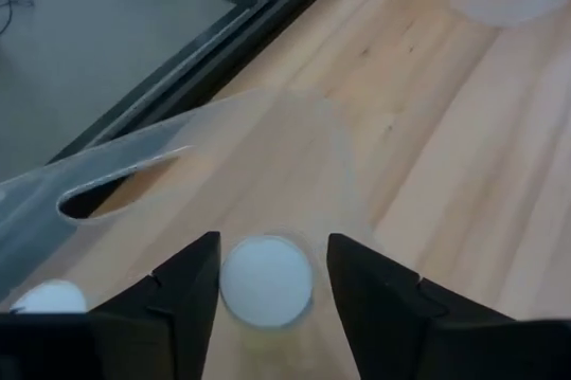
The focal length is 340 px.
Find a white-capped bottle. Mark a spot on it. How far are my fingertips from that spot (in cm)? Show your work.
Where the fingertips would meet: pixel (281, 252), depth ≈ 11.0 cm
White-capped bottle: pixel (268, 284), depth ≈ 9.3 cm
Ahead = object depth - fingertip depth = 9.3 - 11.0 = -1.7 cm
Right of the fingertips ≈ -0.5 cm
Down from the fingertips ≈ 0.6 cm
Distance = √(ahead² + right² + down²) = √((-1.7)² + (-0.5)² + 0.6²) = 1.9 cm
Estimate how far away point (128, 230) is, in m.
0.19
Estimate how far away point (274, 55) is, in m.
0.25
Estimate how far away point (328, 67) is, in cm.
23.5
